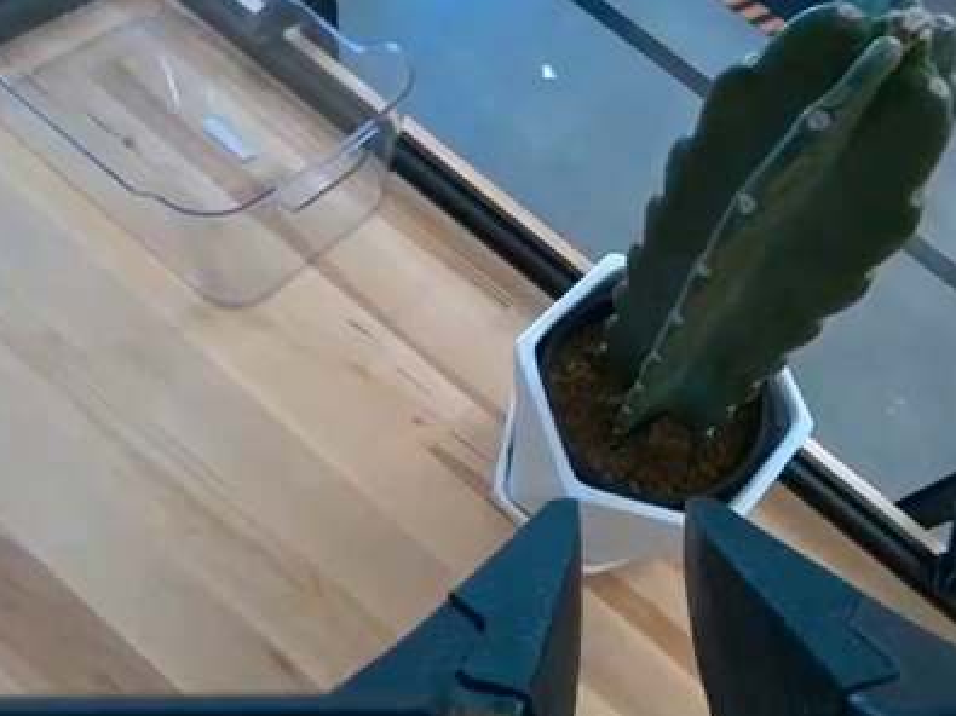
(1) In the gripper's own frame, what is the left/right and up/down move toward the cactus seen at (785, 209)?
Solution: 4.8 centimetres to the right; 2.9 centimetres up
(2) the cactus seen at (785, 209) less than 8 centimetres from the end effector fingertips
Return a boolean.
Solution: false
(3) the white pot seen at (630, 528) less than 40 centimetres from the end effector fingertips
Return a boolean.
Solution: true
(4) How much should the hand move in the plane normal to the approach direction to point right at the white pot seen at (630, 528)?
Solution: 1.8 centimetres to the right; 12.5 centimetres down
